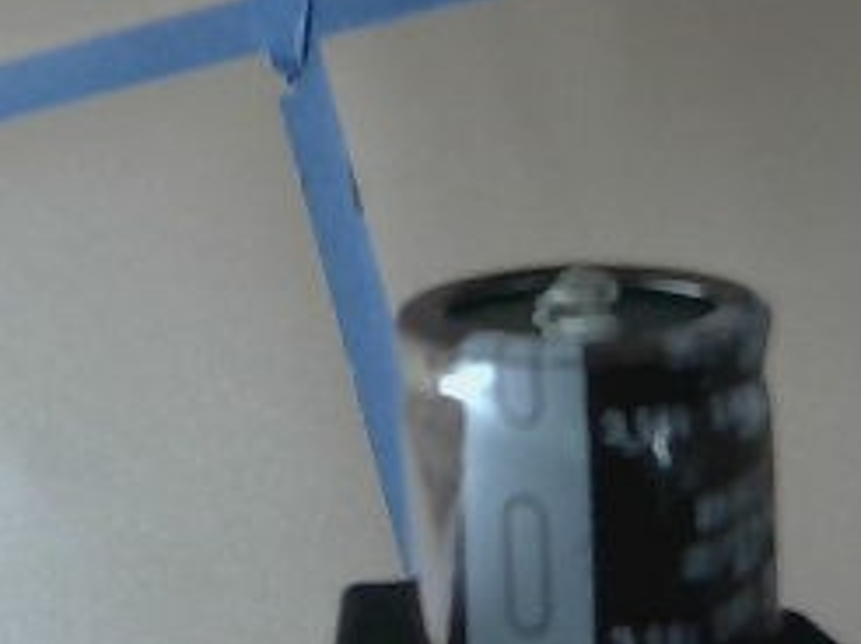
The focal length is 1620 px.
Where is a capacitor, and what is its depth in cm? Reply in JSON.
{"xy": [582, 400], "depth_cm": 11.6}
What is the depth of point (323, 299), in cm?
28.2
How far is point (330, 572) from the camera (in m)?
0.290
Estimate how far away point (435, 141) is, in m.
0.270
